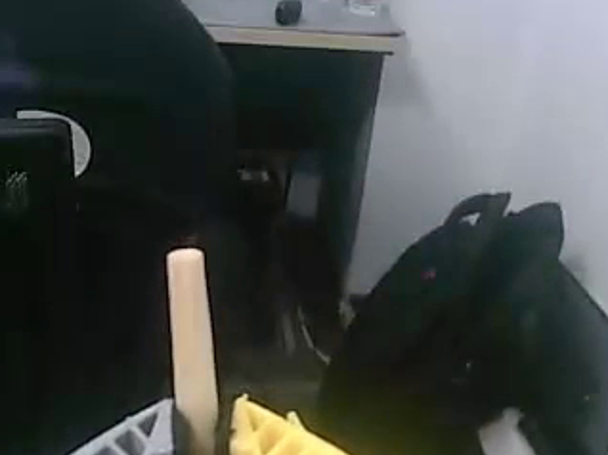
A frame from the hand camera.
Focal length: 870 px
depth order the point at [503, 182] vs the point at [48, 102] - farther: point at [503, 182]
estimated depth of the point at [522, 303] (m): 1.31
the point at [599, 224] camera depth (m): 1.25
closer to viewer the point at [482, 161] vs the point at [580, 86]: point at [580, 86]
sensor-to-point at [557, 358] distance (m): 1.31
